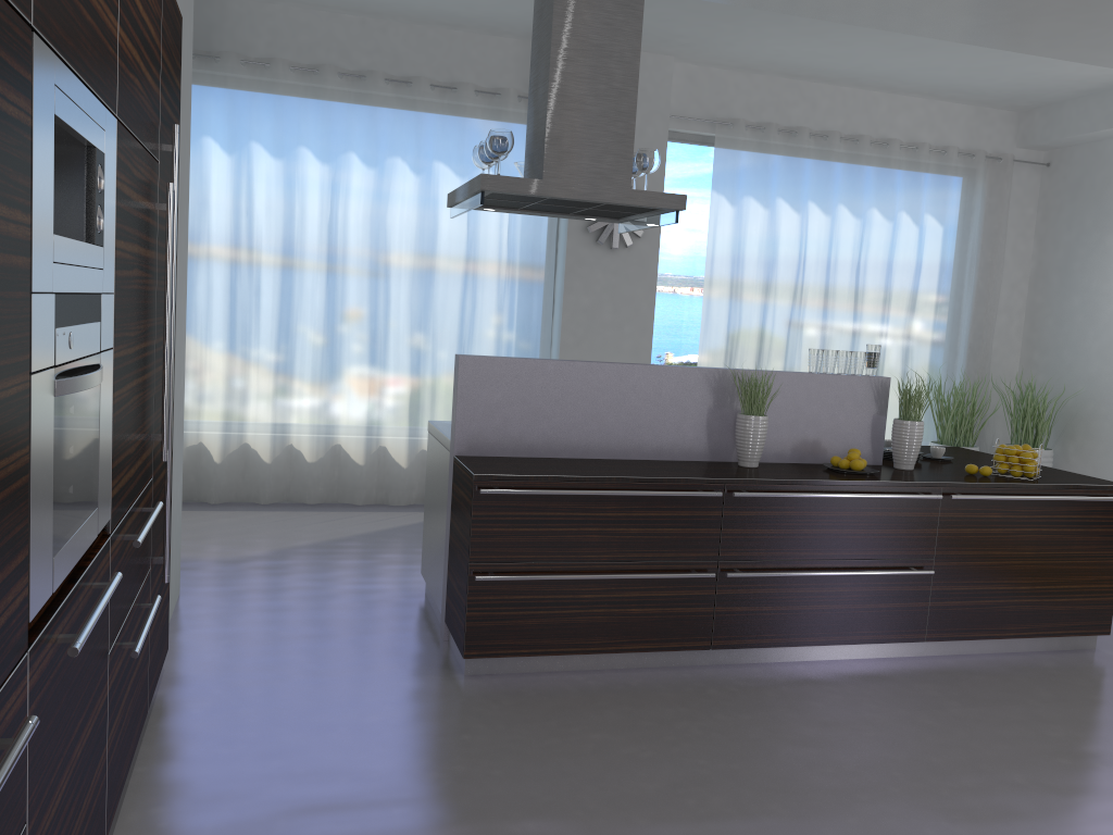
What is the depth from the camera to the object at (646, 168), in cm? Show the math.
Edges: (653, 149), (645, 191)
Actual span across the line of sight ≈ 20.6 cm
Apparent span = √((653 − 645)² + (191 − 149)²) = 43 px
Focal length ≈ 960 px
Distance = focal length × actual span / apparent span = 960 × 20.6 / 43 = 459.9 cm
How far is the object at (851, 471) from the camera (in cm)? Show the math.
Edges: (826, 470), (880, 470)
Actual span across the line of sight ≈ 25.8 cm
Apparent span = 880 − 826 = 54 px
Distance = focal length × actual span / apparent span = 960 × 25.8 / 54 = 458.7 cm
